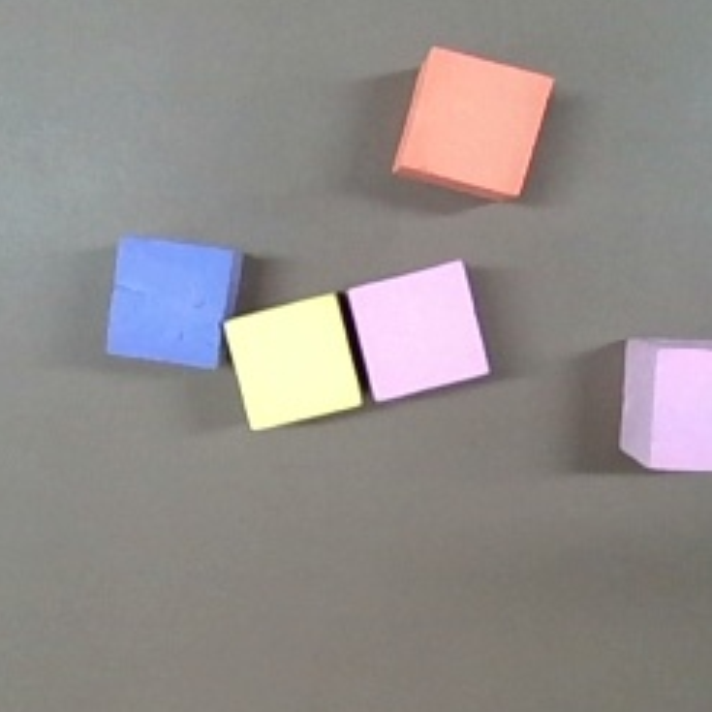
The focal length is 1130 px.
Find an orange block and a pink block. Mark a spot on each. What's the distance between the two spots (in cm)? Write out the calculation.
Orange block: at (472, 123), depth ≈ 55.8 cm
Pink block: at (414, 321), depth ≈ 57.1 cm
Gap across the image ≈ 10.1 cm
Depth gap = 57.1 − 55.8 = 1.3 cm
Straight-line distance = √(gap across the image² + depth gap²) = √(10.1² + 1.3²) = 10.2 cm
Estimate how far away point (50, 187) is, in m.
0.629
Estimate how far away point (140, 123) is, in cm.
62.1
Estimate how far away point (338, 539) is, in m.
0.656
